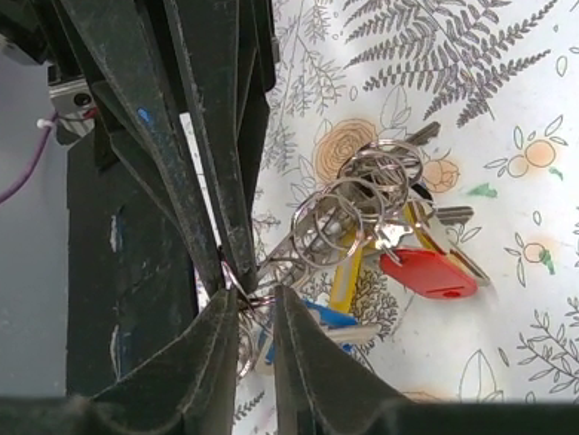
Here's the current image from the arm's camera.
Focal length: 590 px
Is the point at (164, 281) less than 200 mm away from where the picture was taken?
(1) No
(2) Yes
1
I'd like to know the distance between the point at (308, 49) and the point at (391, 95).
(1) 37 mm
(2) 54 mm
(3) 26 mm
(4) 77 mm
4
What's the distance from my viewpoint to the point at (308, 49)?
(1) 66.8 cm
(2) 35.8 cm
2
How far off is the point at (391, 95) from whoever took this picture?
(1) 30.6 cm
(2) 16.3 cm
1
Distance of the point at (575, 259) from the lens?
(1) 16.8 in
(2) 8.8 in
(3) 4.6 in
2
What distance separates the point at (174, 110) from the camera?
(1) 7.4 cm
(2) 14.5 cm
2
